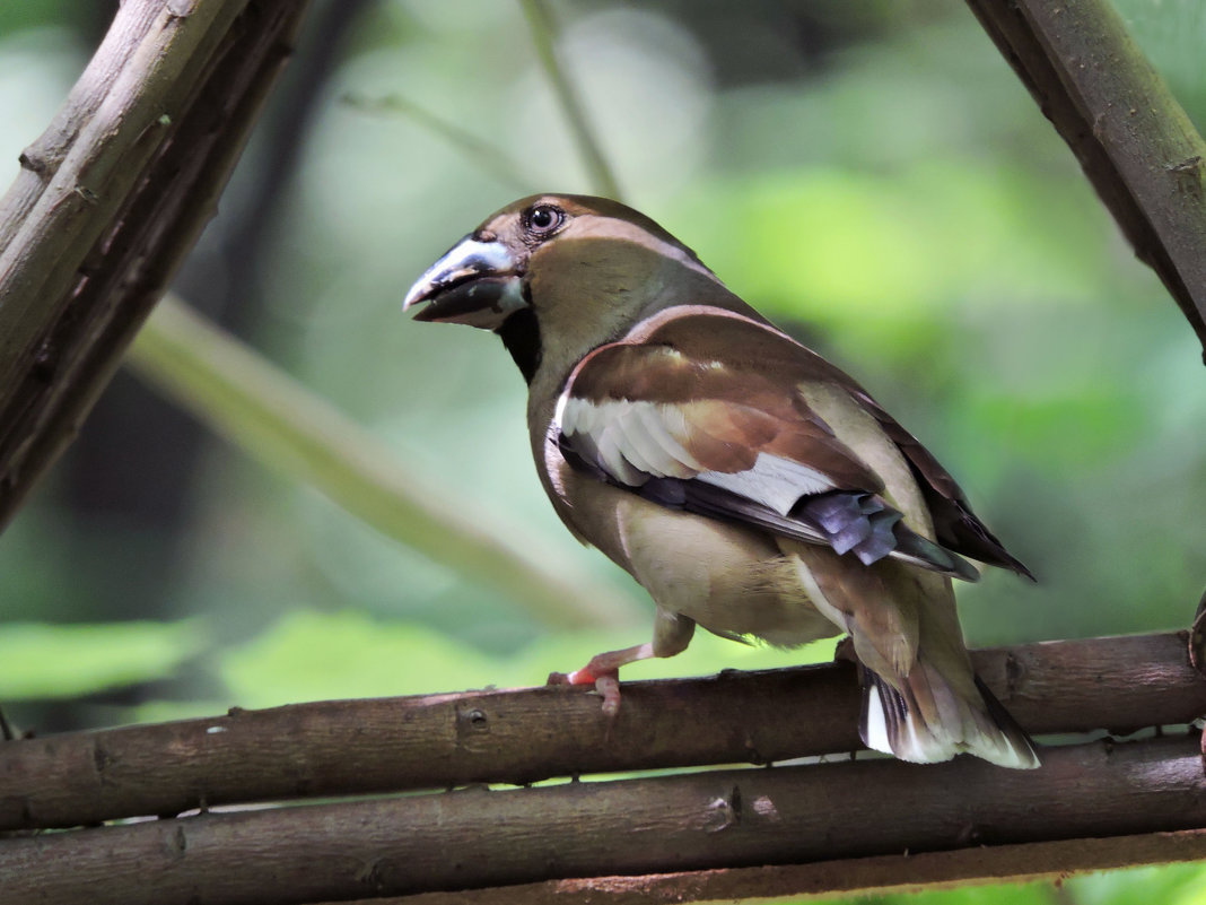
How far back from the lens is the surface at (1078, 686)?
343 mm.
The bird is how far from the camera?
347 mm.
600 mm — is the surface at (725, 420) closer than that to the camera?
Yes.
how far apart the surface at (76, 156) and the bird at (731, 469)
129 mm.
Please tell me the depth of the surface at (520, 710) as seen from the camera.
342 mm.
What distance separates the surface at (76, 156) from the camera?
327 mm.
